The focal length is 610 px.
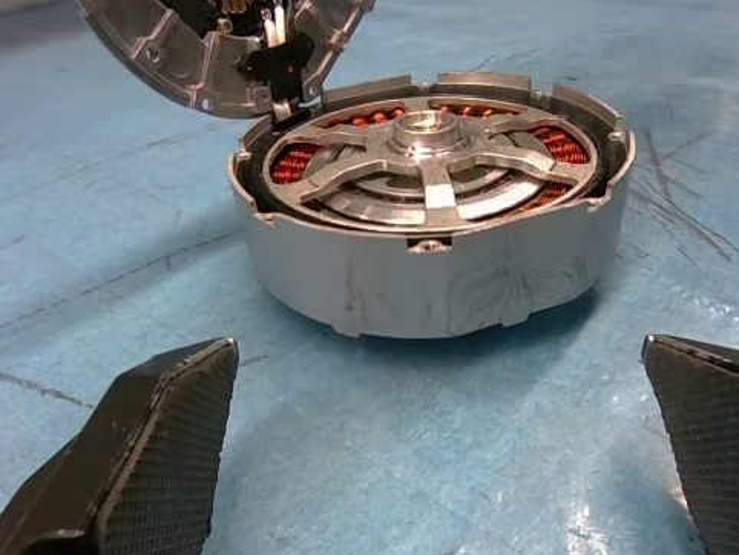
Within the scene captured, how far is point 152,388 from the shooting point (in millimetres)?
79

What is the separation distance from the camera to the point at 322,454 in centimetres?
11.2

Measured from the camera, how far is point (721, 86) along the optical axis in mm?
259

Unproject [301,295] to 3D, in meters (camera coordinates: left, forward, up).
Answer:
(0.014, 0.126, -0.004)

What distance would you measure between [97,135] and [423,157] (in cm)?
18.5

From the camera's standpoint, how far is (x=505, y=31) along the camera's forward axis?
39.2cm

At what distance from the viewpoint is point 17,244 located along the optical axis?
0.191 metres

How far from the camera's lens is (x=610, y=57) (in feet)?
1.018

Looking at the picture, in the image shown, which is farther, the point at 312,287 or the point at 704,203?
the point at 704,203

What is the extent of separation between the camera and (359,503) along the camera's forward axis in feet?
0.335

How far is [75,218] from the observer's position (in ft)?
0.665

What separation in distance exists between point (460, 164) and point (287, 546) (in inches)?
3.49

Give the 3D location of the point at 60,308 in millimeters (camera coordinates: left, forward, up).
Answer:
(80, 159, -8)

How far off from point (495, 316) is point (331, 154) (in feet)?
0.198

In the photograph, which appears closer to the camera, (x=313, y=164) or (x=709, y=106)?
(x=313, y=164)

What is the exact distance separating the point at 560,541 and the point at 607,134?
9.7 centimetres

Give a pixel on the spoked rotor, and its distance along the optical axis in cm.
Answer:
[430,167], 13.8 cm

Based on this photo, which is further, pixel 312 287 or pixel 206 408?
pixel 312 287
